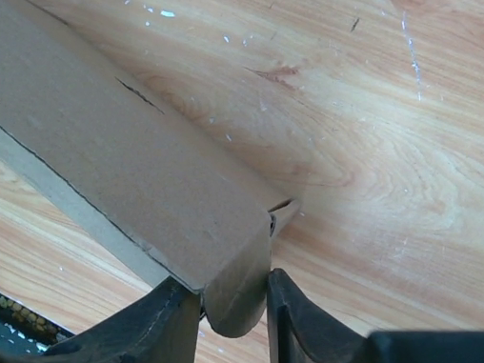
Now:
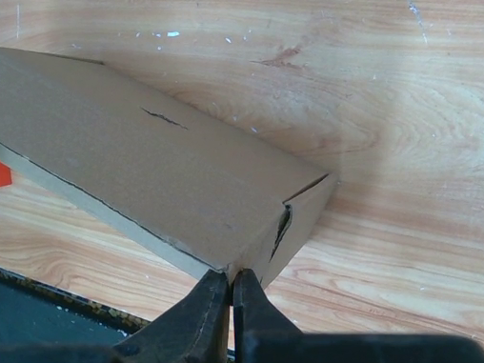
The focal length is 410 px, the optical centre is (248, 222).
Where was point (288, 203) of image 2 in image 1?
[272, 214]
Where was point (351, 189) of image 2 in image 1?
[312, 223]
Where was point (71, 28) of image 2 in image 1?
out of view
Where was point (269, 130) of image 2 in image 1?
[244, 142]
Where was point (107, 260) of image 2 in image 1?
[14, 240]
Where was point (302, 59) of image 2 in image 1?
[298, 81]
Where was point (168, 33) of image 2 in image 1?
[161, 11]
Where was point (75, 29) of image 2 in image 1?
out of view
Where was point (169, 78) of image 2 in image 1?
[149, 58]
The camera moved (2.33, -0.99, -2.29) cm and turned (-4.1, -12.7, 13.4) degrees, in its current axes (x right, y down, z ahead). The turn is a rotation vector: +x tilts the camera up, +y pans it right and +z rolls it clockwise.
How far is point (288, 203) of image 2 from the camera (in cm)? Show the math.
Same point in image 1: (272, 214)
Lens distortion: small
With the camera's turn undone = (272, 214) rotated by (4.1, 12.7, -13.4) degrees = (359, 167)
Parallax in x = 359 - 288 = 71 px
Pixels from centre = 359 - 248 = 111 px
Depth = (focal length * move right - pixels from centre * move ahead) / parallax = (410 * 2.33 - 111 * (-2.29)) / 71 = (955.3 - (-254.19)) / 71 = 1209.49 / 71 = 17.0 cm
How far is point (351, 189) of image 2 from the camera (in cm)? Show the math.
Same point in image 1: (312, 223)
Lens distortion: small
With the camera's turn undone = (312, 223) rotated by (4.1, 12.7, -13.4) degrees = (404, 166)
Parallax in x = 404 - 351 = 53 px
Pixels from centre = 404 - 248 = 156 px
Depth = (focal length * move right - pixels from centre * move ahead) / parallax = (410 * 2.33 - 156 * (-2.29)) / 53 = (955.3 - (-357.24)) / 53 = 1312.54 / 53 = 24.8 cm
